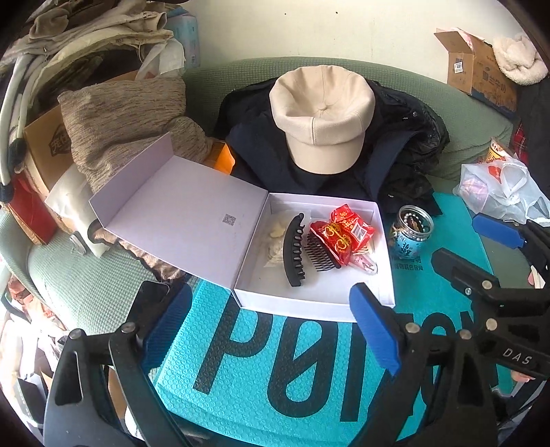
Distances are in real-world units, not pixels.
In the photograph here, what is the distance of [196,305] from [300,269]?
182 mm

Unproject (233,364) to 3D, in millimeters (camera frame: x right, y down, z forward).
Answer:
(-55, 201, 246)

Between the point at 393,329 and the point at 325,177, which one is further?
the point at 325,177

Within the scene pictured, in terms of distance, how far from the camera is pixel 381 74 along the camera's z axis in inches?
17.65

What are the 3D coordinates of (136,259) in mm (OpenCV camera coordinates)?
(-277, 77, 366)

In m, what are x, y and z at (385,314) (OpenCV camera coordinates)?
(0.050, 0.041, 0.077)

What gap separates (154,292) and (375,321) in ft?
1.24

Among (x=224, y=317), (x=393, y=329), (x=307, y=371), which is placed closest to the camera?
(x=393, y=329)

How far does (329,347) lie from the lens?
0.26 metres

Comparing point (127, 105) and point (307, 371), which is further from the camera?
point (127, 105)

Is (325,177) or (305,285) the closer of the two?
(305,285)

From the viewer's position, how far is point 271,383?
0.22m

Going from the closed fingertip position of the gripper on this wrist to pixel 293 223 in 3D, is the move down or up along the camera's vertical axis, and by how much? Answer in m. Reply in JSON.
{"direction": "up", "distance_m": 0.033}

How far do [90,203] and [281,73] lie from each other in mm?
571

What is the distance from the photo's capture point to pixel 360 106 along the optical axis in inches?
11.48

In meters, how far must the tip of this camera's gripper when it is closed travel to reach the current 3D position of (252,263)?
0.23

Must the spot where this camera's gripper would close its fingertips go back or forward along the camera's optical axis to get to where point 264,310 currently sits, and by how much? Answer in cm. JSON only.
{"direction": "forward", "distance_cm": 17.5}

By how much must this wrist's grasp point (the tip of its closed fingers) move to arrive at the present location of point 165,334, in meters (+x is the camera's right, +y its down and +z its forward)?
(-0.047, 0.015, -0.054)

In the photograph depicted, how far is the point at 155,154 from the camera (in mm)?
351

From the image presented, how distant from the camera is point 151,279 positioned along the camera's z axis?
362mm

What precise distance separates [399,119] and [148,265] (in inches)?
24.23

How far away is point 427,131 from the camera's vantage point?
0.36 metres

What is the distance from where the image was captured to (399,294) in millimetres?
304

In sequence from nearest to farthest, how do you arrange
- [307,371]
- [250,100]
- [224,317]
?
1. [307,371]
2. [224,317]
3. [250,100]

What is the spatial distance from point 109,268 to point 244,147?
413 mm

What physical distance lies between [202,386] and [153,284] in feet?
0.70

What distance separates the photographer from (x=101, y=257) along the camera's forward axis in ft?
1.32
